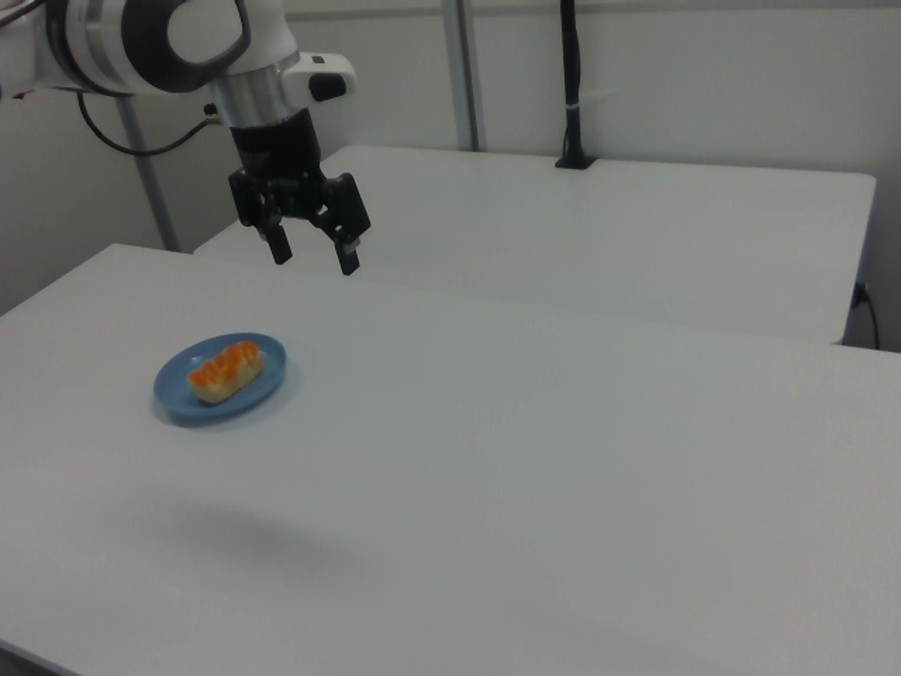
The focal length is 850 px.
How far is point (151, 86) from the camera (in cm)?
66.7
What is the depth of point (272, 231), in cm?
89.1
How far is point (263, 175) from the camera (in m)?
0.80
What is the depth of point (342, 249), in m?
0.85
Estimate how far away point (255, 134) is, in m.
0.78
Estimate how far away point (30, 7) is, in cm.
68.6
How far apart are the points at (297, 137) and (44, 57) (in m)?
0.21
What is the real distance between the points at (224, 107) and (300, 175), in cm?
9.2
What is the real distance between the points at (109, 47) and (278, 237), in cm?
28.4
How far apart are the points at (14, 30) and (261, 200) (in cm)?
28.2
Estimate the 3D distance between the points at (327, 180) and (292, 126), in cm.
6.1
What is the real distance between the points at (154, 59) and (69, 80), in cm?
11.2
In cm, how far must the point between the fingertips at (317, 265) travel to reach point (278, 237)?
5.2
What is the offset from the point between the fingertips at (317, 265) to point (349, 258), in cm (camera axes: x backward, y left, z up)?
4.2, -3.9, 0.3
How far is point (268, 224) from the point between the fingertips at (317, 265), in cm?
6.5
